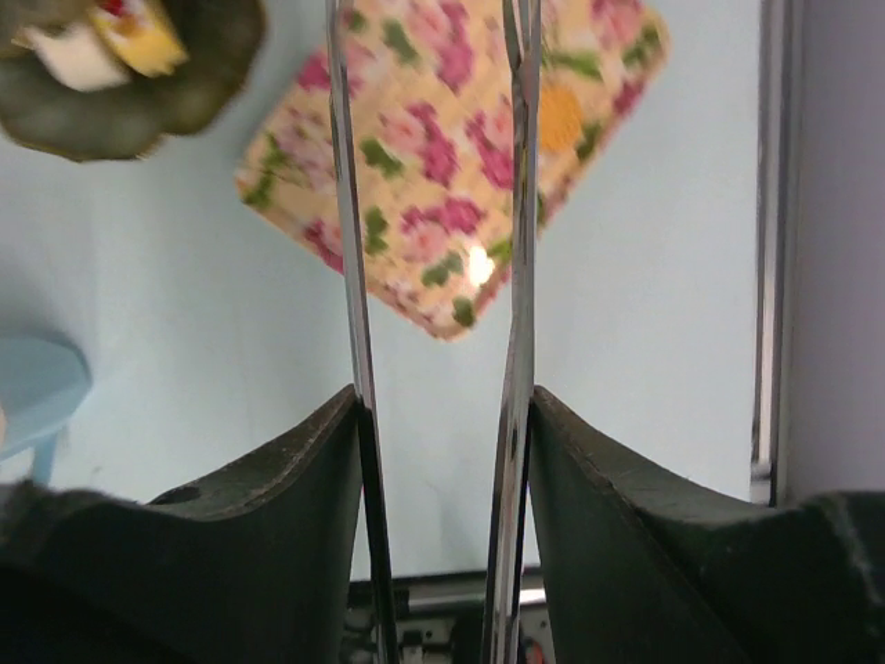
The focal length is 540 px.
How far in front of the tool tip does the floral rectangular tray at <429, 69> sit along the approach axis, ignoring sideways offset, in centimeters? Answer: 33.1 cm forward.
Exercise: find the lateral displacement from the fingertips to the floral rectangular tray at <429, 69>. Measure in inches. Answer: Roughly 0.5 in left.
